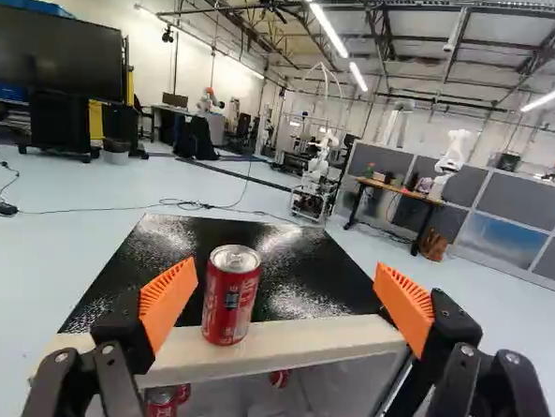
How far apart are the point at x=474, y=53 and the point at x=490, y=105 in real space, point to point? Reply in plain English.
The point at x=474, y=53 and the point at x=490, y=105 sit about 62.5 inches from each other.

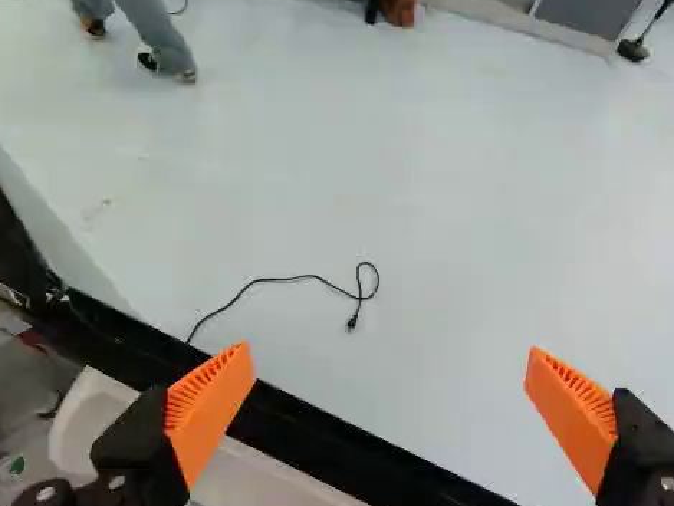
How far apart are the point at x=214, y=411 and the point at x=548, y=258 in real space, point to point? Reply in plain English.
The point at x=214, y=411 and the point at x=548, y=258 sit about 63.8 inches from each other.

